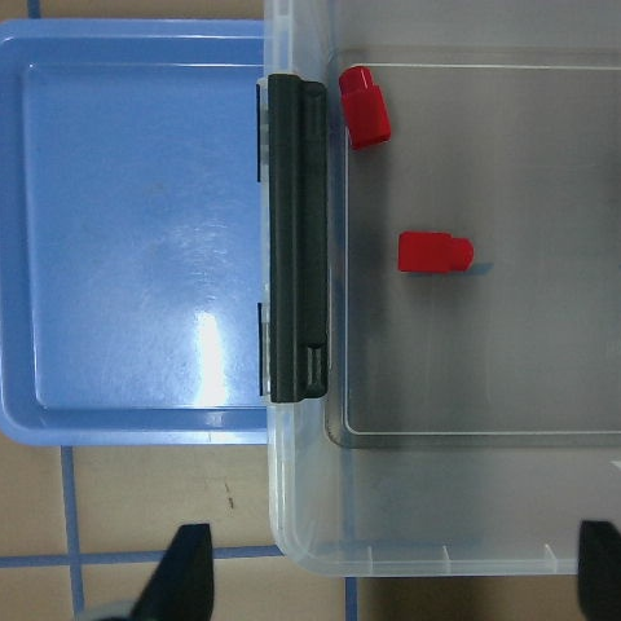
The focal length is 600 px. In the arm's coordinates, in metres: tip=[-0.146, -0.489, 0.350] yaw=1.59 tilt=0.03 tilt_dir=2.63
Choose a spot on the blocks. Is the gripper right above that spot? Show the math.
Blocks: at (435, 251)
Going straight down, the gripper lands at: (360, 350)
Error right in the picture ≈ 0.057 m
Error up in the picture ≈ 0.081 m
Picture right, in the arm's axes = (cos(yaw), sin(yaw)) = (cos(1.59), sin(1.59)) = (-0.019, 1.000)
Picture up, in the arm's axes = (-sin(yaw), cos(yaw)) = (-1.000, -0.019)
Move = error right · picture right + error up · picture up = 0.057 · (-0.019, 1.000) + 0.081 · (-1.000, -0.019) = (-0.082, 0.055) m
Goal = tip + move = (-0.146, -0.489) + (-0.082, 0.055) = (-0.228, -0.434) m
Length of the move = √((-0.082)² + 0.055²) = 0.099 m
Lined up (within 0.02 m)? 0.099 ≥ 0.02, so no
